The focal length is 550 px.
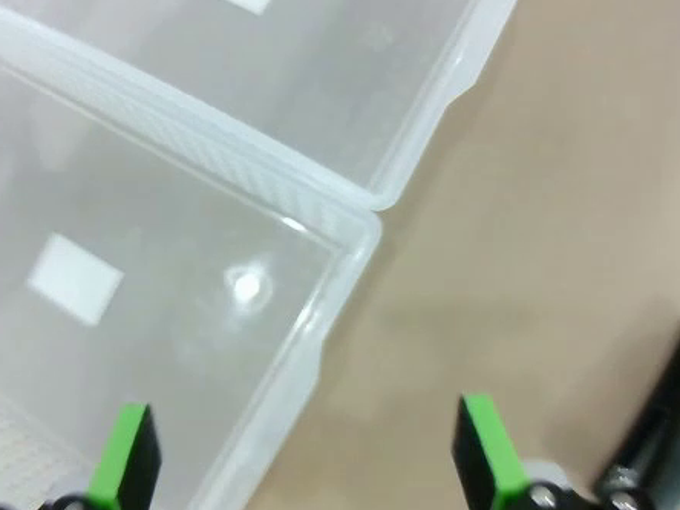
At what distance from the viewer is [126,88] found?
24.1cm

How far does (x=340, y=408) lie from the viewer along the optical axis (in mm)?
291

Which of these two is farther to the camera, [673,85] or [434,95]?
[673,85]

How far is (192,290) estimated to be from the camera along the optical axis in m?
0.295

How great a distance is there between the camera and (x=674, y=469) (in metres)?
0.237

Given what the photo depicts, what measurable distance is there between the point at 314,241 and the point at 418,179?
0.066m

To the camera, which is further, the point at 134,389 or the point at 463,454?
the point at 134,389

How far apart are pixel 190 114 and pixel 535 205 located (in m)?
0.190

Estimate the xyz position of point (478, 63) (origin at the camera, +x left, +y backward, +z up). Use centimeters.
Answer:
(-6.2, -22.9, 8.3)

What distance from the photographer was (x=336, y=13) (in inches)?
12.13

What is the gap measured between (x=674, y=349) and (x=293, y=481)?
0.772 ft

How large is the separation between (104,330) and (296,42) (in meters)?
0.199

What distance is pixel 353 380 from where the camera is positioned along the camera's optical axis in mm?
292

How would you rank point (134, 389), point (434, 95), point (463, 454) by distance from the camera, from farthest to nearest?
point (134, 389), point (434, 95), point (463, 454)

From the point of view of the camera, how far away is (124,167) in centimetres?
30.1

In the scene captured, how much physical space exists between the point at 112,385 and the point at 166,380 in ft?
0.109

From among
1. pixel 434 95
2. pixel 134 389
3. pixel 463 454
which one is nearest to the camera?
pixel 463 454

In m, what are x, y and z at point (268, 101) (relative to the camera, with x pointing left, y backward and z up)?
(0.039, -0.303, 0.086)

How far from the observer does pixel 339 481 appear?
0.945ft

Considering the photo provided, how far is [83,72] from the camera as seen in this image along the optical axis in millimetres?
251

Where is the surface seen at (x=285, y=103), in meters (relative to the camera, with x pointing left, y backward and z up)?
(0.030, -0.303, 0.085)

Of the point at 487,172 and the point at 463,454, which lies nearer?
the point at 463,454

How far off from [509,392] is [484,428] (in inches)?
7.37
